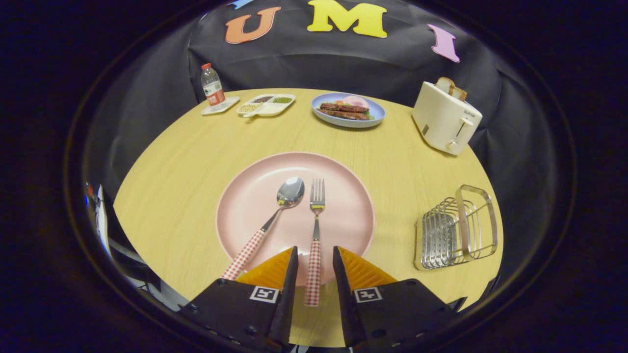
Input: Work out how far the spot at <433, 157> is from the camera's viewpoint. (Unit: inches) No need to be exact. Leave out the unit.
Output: 12
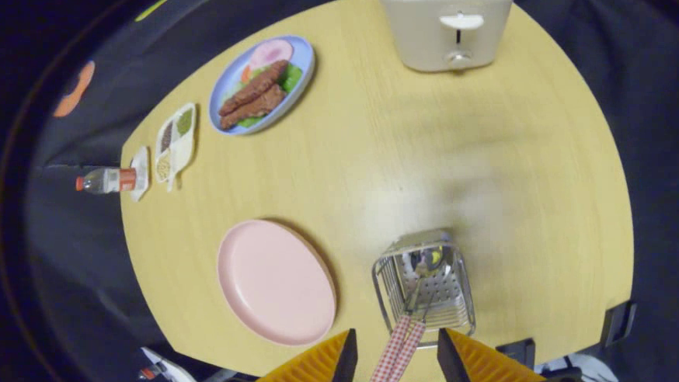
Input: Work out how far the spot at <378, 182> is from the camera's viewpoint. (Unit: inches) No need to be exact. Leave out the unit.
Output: 12
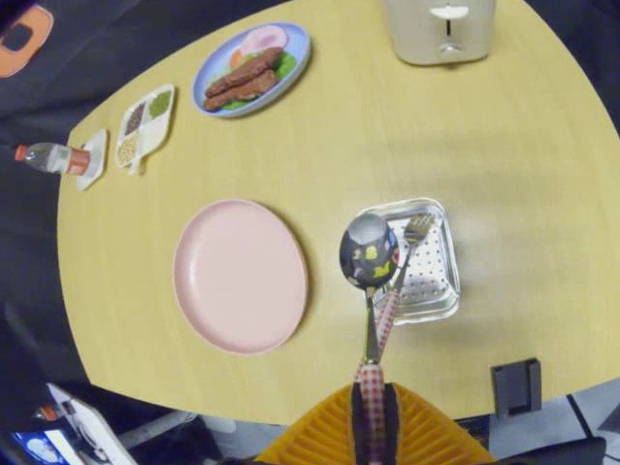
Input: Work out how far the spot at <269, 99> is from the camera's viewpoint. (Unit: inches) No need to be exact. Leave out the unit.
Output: 15
